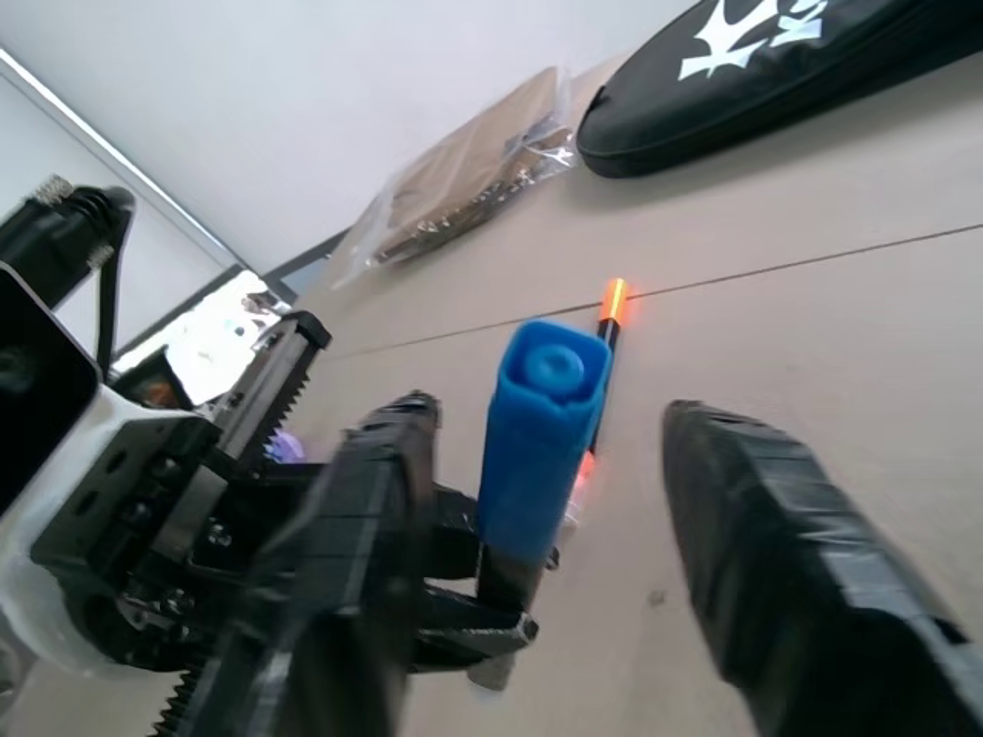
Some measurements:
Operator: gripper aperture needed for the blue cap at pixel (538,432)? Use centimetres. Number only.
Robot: 1.5
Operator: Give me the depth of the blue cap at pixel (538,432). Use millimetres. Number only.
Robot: 89
